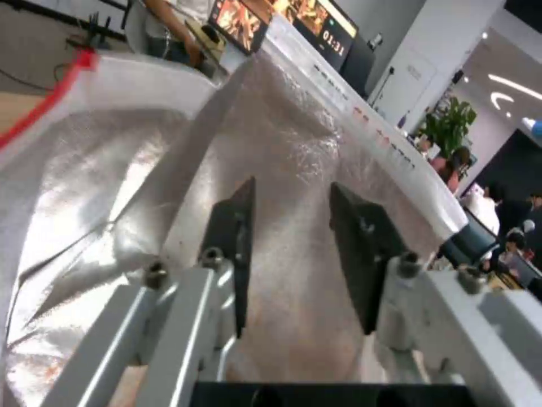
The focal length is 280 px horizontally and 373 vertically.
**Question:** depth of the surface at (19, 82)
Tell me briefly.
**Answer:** The surface at (19, 82) lies at roughly 165.3cm from the camera.

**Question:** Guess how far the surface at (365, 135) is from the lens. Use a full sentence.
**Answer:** The estimated depth of the surface at (365, 135) from the camera is 27.9cm.

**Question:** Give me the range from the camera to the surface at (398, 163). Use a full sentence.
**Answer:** In camera coordinates, the surface at (398, 163) has a depth of 27.0cm.

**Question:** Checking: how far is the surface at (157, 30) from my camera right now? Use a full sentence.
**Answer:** In this image, the depth of the surface at (157, 30) is roughly 160.9cm.

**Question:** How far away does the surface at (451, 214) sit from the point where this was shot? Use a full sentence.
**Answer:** Judging by eye, the surface at (451, 214) is 24.7cm from the camera.

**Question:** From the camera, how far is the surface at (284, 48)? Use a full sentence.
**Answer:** Along the camera's viewing axis, the surface at (284, 48) is 27.7cm out.

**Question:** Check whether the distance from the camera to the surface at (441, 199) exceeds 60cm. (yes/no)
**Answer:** No.

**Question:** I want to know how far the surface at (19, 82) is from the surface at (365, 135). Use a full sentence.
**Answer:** Taking depth into account, the surface at (19, 82) and the surface at (365, 135) are 219.0cm apart.

